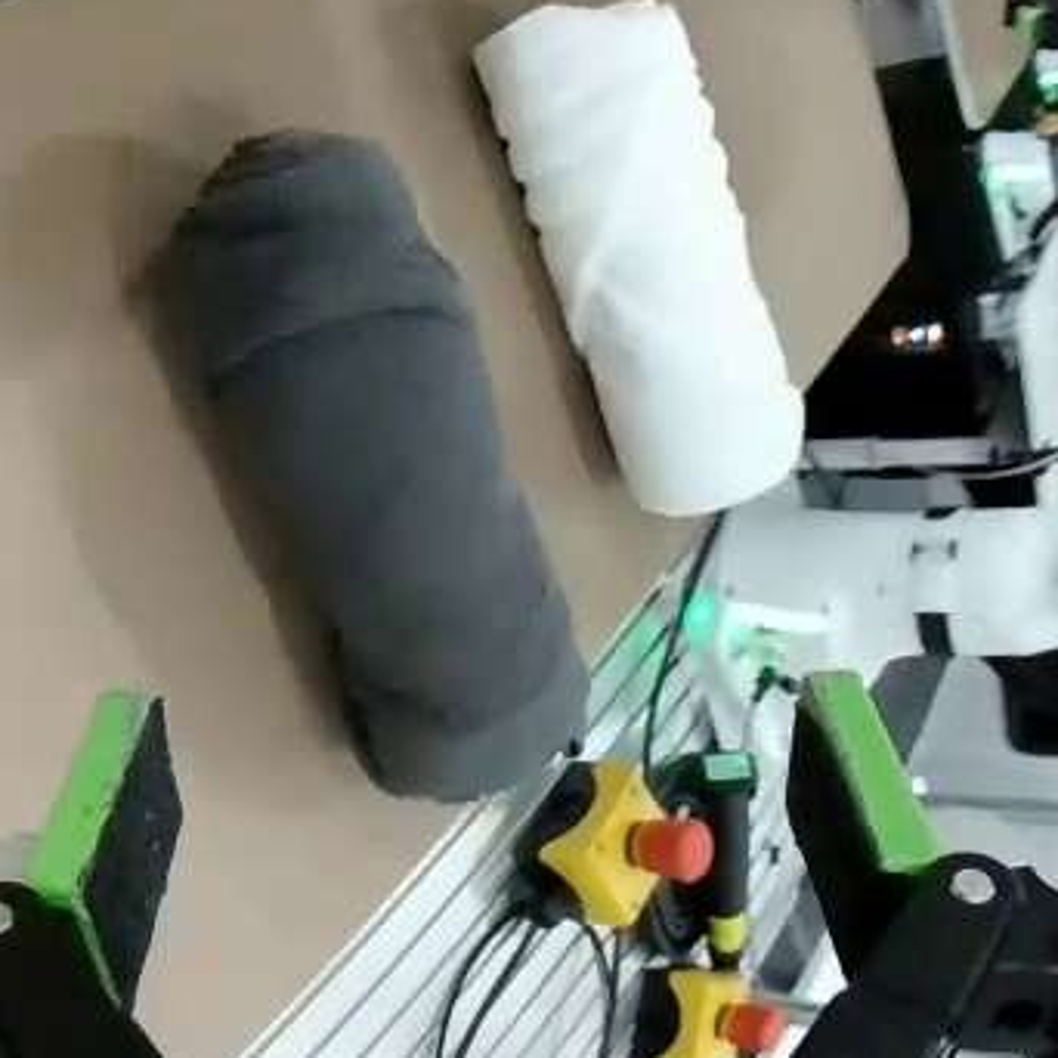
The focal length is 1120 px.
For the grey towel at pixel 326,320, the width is 68 millimeters.
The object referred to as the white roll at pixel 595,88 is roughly 210 millimeters long.
